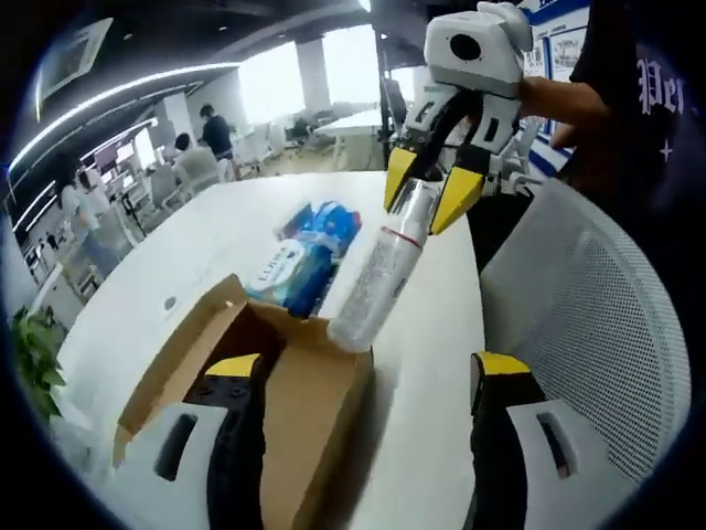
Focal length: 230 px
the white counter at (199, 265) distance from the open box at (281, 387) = 15.8 inches
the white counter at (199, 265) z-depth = 18.7 inches
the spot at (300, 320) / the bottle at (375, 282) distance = 5.5 inches
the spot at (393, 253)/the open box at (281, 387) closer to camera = The spot at (393, 253)
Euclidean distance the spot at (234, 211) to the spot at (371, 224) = 19.1 inches
